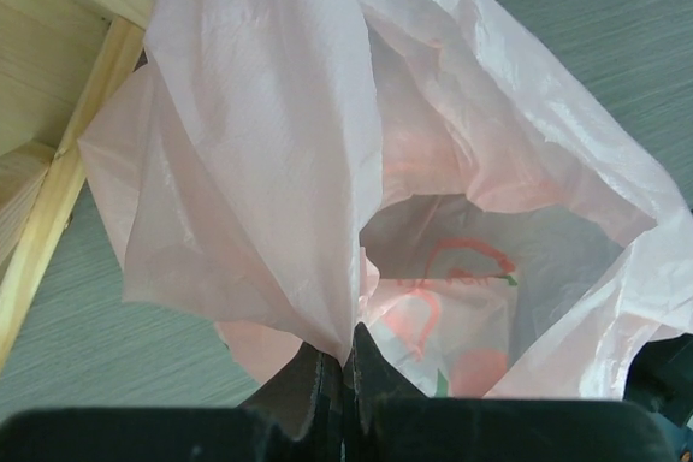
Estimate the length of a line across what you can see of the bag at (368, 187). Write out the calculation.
True size ≈ 28.0 cm
Opposite edges: (92, 187), (675, 187)
Size in the image = 675 - 92 = 583 px
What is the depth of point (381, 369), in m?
0.099
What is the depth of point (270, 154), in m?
0.128
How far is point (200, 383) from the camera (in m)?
0.372
